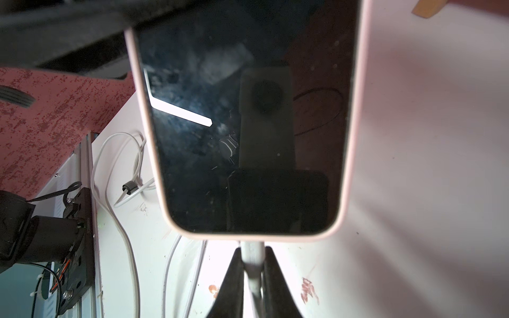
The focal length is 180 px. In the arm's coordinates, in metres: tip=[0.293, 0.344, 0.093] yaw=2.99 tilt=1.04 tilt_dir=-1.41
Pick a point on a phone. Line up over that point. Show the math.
Phone: at (218, 124)
Going straight down, the gripper lands at: (293, 260)
Offset right in the picture ≈ 0.015 m (measured parallel to the ground, though from here the point appears left of the landing spot)
Offset up in the picture ≈ 0.039 m
Picture right, in the arm's axes = (cos(yaw), sin(yaw)) = (cos(2.99), sin(2.99)) = (-0.989, 0.151)
Picture up, in the arm's axes = (-sin(yaw), cos(yaw)) = (-0.151, -0.989)
Move = offset right × picture right + offset up × picture up = 0.015 × (-0.989, 0.151) + 0.039 × (-0.151, -0.989) = (-0.021, -0.036) m
New position = tip + move = (0.293, 0.344) + (-0.021, -0.036) = (0.272, 0.308) m
Distance to move = √((-0.021)² + (-0.036)²) = 0.042 m
Lined up before the move (within 0.02 m)? 0.042 ≥ 0.02, so no
